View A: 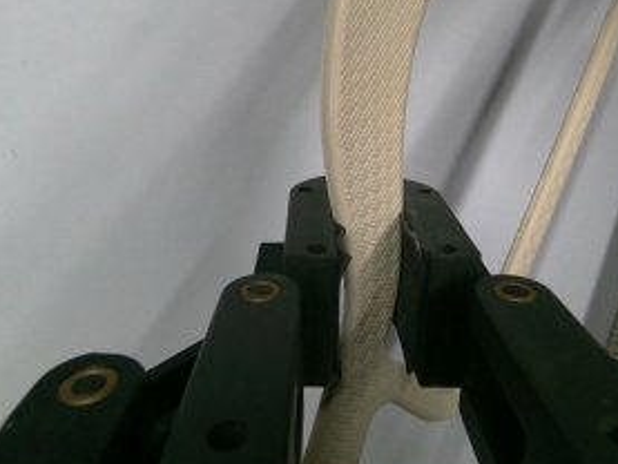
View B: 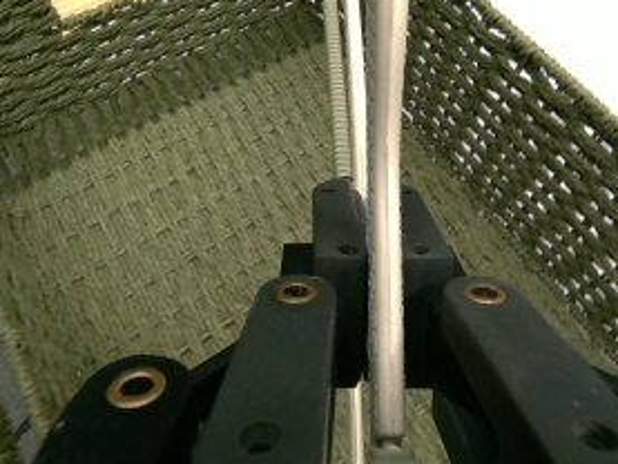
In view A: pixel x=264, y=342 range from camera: 6.2 cm.
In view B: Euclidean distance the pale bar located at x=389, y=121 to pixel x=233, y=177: 24.5 cm.
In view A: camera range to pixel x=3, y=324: 12.6 cm.
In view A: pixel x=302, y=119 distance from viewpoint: 14.5 cm.
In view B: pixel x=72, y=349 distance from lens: 26.8 cm.
